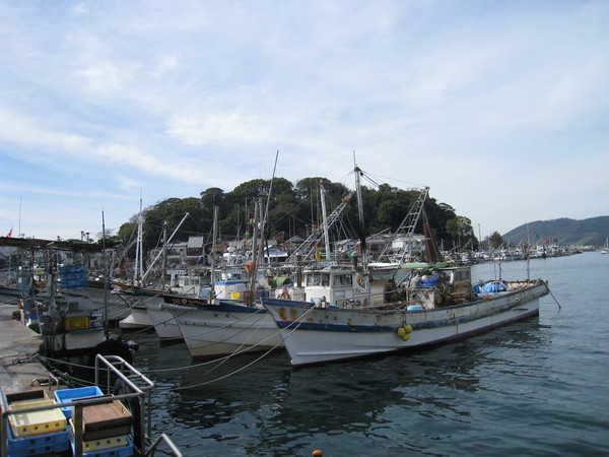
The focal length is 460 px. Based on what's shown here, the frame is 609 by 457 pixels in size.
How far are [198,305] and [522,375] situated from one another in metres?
12.9

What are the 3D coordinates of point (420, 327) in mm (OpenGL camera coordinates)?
(4951, -4216, -19469)

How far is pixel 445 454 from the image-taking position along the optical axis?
10.1 m

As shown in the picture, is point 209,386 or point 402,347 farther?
point 402,347

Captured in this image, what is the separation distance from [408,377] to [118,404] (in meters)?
11.2

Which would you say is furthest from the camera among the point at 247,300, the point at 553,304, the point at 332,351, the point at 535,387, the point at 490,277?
the point at 490,277

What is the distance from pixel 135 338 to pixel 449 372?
714 inches

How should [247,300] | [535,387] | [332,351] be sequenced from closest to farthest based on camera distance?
[535,387] < [332,351] < [247,300]

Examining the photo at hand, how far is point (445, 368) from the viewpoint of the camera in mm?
17047

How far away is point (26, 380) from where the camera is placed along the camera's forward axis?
447 inches

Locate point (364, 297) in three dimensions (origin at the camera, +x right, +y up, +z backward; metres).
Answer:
(2.80, -3.18, -21.19)

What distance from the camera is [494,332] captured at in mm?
23547

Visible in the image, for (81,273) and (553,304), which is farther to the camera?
(553,304)

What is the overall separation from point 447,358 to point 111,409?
14531mm

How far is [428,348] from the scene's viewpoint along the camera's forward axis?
65.3 ft

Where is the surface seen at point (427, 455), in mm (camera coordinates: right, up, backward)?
(2724, -5010, -10094)

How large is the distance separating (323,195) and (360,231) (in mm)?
11807

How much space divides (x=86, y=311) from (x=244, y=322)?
6519mm

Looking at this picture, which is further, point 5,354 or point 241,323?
point 241,323

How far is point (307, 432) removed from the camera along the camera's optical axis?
38.0 feet

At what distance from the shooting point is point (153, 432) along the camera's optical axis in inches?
463

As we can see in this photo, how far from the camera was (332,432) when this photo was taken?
11492 millimetres

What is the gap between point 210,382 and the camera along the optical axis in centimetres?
1614
